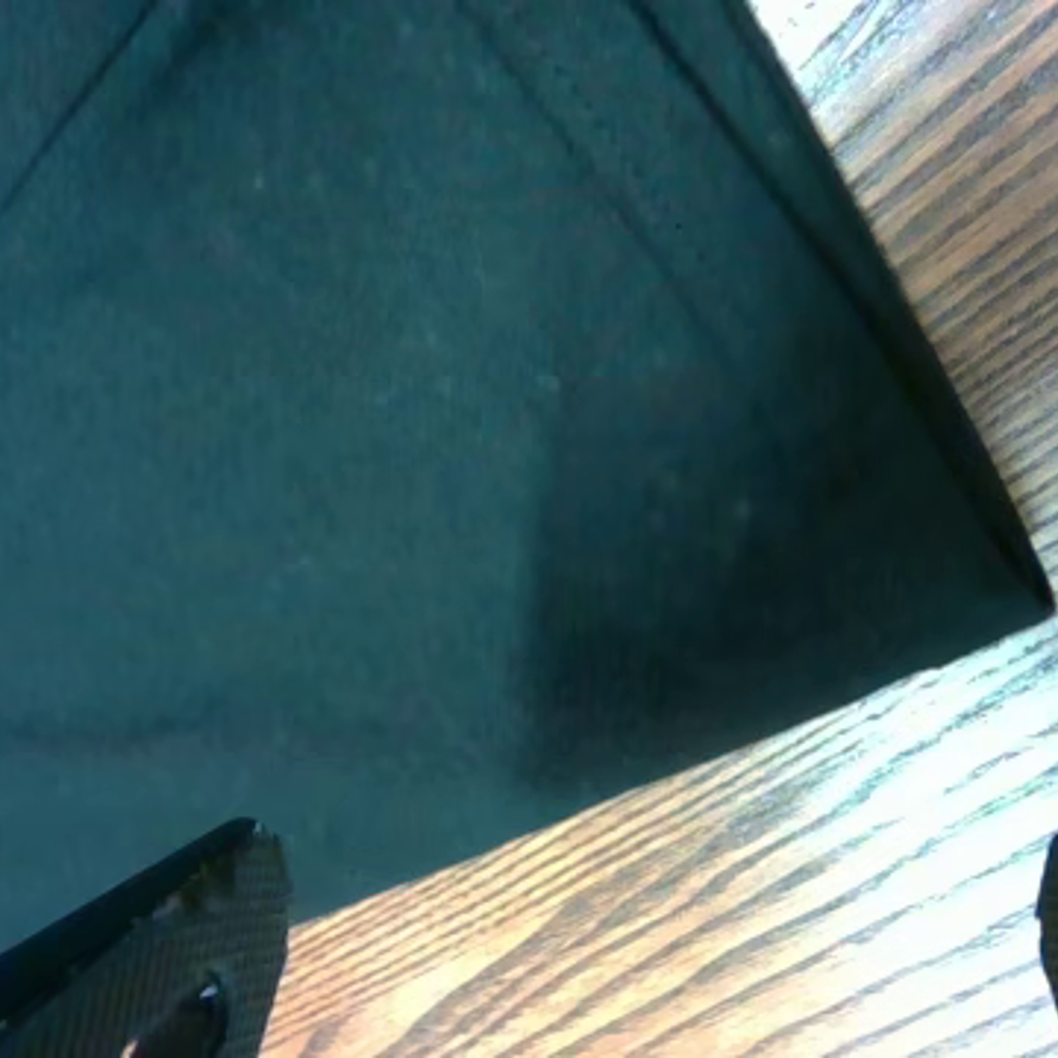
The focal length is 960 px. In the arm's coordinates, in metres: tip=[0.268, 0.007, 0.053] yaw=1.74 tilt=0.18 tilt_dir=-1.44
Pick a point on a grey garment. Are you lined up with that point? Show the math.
Grey garment: at (398, 474)
Where the gripper would land: (734, 585)
Offset right in the picture ≈ -0.055 m
Offset up in the picture ≈ 0.015 m
Picture right, in the arm's axes = (cos(yaw), sin(yaw)) = (cos(1.74), sin(1.74)) = (-0.168, 0.986)
Picture up, in the arm's axes = (-sin(yaw), cos(yaw)) = (-0.986, -0.168)
Move = offset right * picture right + offset up * picture up = -0.055 * (-0.168, 0.986) + 0.015 * (-0.986, -0.168) = (-0.006, -0.057) m
Goal = tip + move = (0.268, 0.007) + (-0.006, -0.057) = (0.262, -0.050) m
Length of the move = sqrt((-0.006)^2 + (-0.057)^2) = 0.057 m
Lined up (within 0.02 m)? 0.057 >= 0.02, so no
